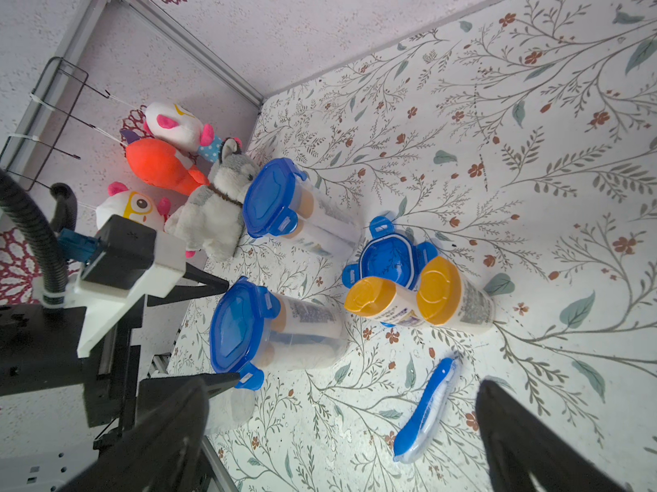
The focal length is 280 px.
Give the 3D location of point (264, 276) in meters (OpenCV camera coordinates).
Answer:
(-0.120, 0.054, 0.532)

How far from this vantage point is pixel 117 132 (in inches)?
25.12

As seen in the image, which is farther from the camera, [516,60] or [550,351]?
[516,60]

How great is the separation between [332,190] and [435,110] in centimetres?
19.2

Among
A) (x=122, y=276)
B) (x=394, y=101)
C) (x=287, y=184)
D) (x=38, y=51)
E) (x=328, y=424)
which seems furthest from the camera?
(x=38, y=51)

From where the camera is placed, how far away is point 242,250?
0.618 m

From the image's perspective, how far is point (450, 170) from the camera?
1.076 feet

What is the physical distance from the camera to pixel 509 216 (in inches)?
10.60

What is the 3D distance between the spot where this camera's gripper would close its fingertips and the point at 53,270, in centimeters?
18.0

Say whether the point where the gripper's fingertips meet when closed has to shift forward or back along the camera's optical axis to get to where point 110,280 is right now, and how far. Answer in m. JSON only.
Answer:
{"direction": "forward", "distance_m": 0.080}

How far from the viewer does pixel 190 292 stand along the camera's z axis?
0.969 feet

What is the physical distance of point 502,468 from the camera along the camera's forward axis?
8.1cm

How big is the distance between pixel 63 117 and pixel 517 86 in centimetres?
79.7

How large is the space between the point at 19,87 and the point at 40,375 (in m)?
0.643

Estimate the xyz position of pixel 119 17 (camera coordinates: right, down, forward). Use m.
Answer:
(-0.460, -0.472, 0.622)

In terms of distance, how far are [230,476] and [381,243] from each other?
40.9 centimetres

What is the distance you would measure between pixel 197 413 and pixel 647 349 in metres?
0.285

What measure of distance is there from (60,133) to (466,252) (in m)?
0.769

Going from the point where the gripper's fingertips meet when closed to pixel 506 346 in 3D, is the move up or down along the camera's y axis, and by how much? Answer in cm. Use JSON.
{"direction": "down", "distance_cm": 3.6}

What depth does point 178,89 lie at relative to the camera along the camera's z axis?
72.2cm

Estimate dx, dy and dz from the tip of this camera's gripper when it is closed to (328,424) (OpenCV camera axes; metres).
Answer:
(-0.005, 0.158, 0.251)

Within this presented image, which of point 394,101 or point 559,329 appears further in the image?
point 394,101

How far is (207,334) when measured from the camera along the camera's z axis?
0.617 m

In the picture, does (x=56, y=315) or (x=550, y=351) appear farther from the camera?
(x=550, y=351)

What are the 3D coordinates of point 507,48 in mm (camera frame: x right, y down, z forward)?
(219, -225, 320)

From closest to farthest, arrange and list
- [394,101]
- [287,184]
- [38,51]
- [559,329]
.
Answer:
[559,329]
[287,184]
[394,101]
[38,51]

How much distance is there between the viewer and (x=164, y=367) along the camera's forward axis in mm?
733
